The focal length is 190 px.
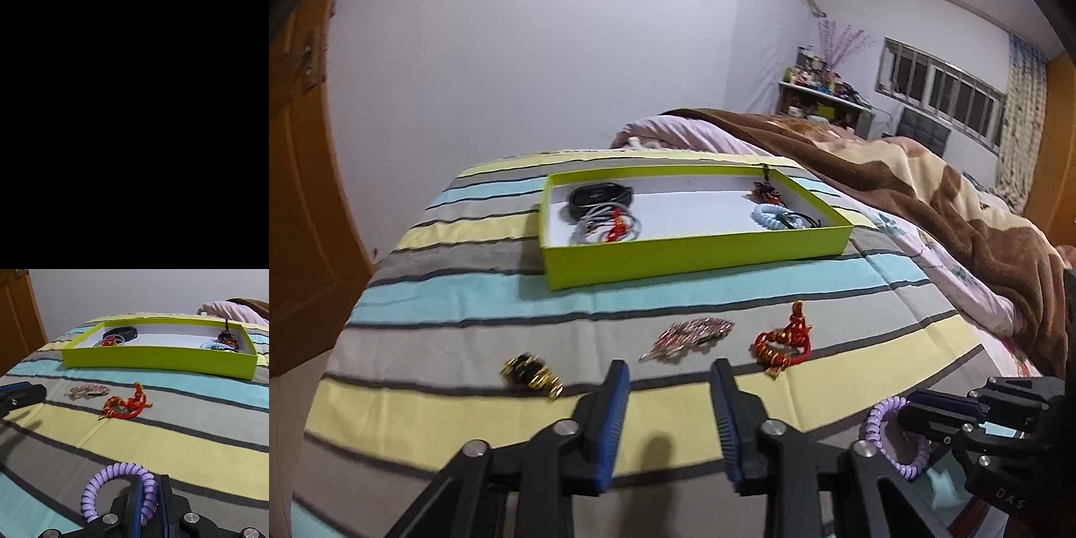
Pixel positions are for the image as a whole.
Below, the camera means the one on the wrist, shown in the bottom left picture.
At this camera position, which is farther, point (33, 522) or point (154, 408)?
point (154, 408)

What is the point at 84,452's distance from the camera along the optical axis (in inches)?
6.23

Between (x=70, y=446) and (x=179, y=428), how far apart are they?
0.099m

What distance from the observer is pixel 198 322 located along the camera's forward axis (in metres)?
0.325

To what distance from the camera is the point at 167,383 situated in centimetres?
22.2

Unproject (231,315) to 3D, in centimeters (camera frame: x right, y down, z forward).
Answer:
(33.2, -32.8, 57.4)

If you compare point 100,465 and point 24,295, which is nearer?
point 100,465

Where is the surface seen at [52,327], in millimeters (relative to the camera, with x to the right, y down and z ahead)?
(-621, -592, 1301)

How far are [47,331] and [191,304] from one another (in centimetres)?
107.7

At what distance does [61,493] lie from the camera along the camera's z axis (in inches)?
5.01

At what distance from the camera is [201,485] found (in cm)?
11.9

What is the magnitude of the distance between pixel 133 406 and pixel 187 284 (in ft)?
4.447

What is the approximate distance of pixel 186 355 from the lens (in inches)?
8.72

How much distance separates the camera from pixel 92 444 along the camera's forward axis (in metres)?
0.165

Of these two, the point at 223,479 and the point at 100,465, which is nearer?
the point at 223,479

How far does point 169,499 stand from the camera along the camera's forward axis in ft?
0.280

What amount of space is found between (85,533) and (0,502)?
0.399 ft
